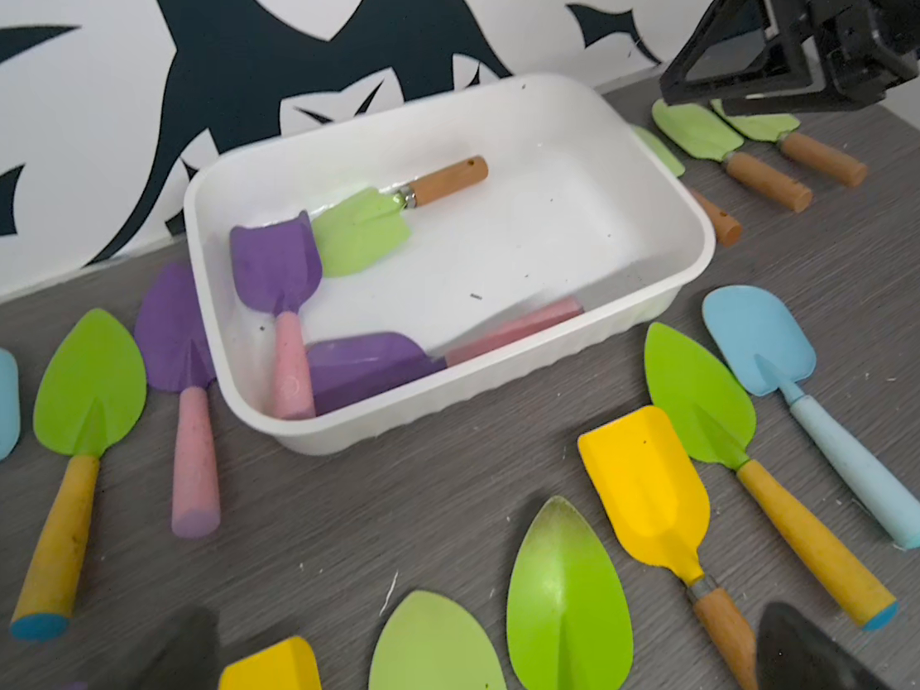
Compute the distance from the fingertips to the purple shovel located at x=169, y=332. Use centimetres.
~40.3 centimeters.
lateral delta fingertips to the white plastic storage box located at x=582, y=222
Use centimetres.
Right: 9.7 centimeters.
would 50 centimeters of forward travel leave the gripper short of the white plastic storage box located at x=582, y=222
No.
